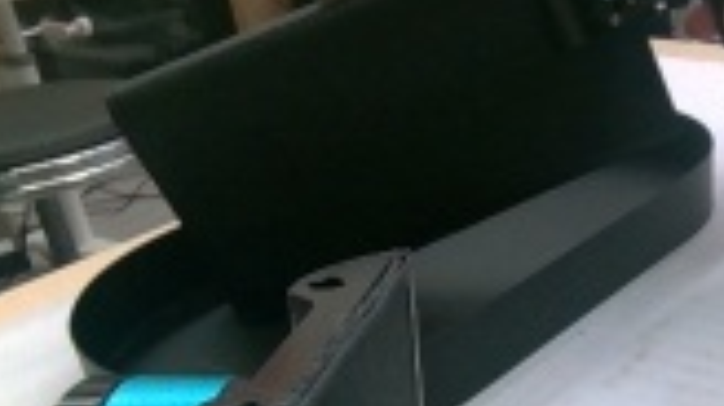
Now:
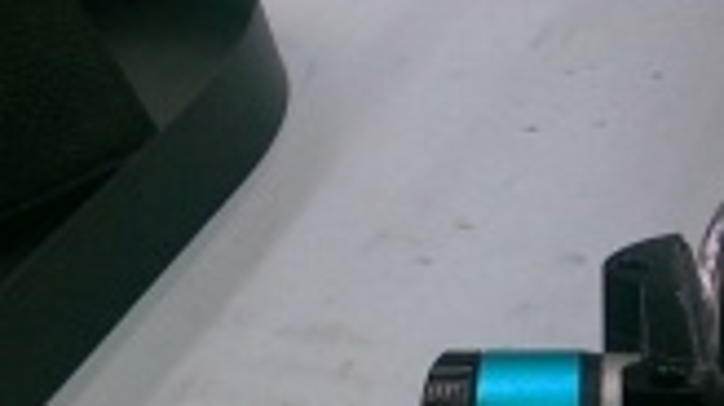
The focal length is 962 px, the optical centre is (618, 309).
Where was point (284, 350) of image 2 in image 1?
[723, 316]
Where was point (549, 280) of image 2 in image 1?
out of view
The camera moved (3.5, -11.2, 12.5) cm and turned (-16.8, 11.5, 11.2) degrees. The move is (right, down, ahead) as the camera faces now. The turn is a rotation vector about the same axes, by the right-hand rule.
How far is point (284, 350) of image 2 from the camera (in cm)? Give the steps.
Same point in image 1: (723, 316)
Lens distortion: small
Corrected for the turn = (723, 316) rotated by (16.8, -11.5, -11.2) degrees = (500, 25)
Shift in y = 25 - 350 = -325 px
Pixels from centre = 25 - 309 = -284 px
Depth = (focal length * move down - pixels from centre * move ahead) / shift = (962 * (-11.2) - (-284) * 12.5) / (-325) = (-10774.4 - (-3550)) / (-325) = -7224.4 / (-325) = 22.2 cm
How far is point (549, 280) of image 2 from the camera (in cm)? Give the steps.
Same point in image 1: out of view, so can't triangulate
Estimated depth ≈ 22.9 cm
